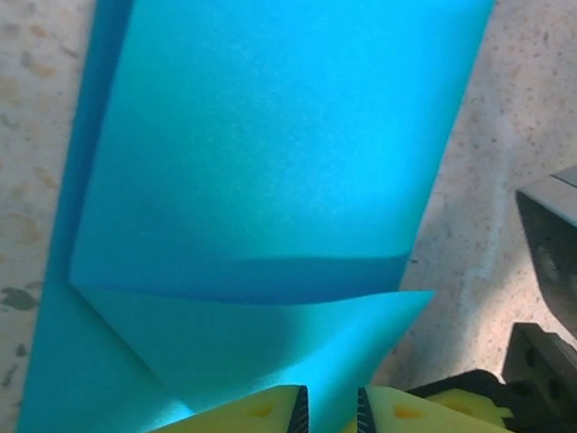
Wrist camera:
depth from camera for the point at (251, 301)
0.102 metres

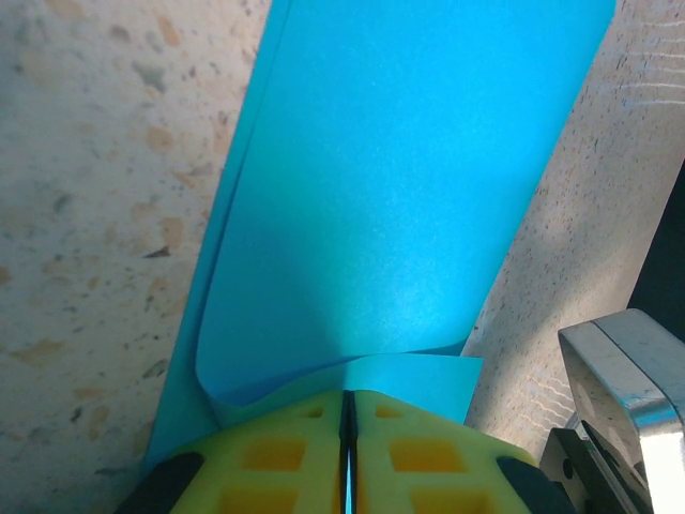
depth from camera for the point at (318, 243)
0.075 metres

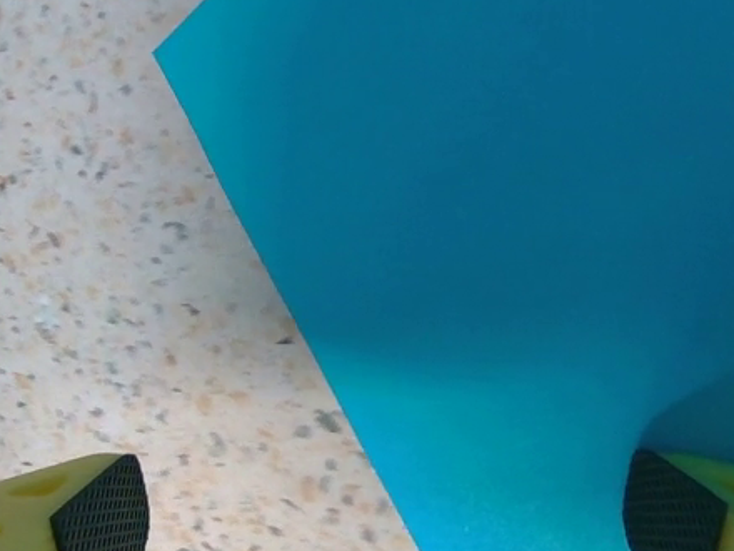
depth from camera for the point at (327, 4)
0.101 metres

